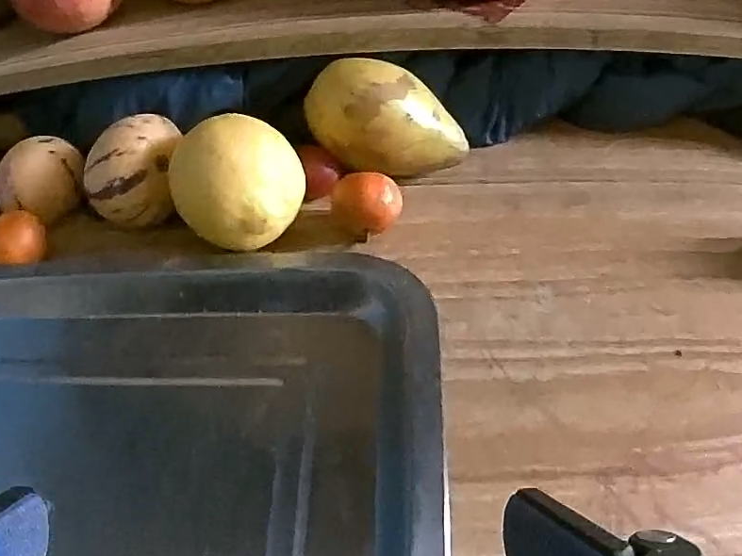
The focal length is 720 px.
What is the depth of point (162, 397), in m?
0.261
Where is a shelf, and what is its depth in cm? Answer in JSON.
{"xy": [692, 25], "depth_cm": 26.0}
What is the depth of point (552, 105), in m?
0.307
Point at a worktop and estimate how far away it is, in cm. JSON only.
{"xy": [692, 355], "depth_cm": 23.0}
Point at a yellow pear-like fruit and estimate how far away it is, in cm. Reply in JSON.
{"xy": [386, 120], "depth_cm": 28.2}
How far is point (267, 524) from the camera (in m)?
0.224
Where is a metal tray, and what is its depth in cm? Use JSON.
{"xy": [117, 431], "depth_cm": 25.6}
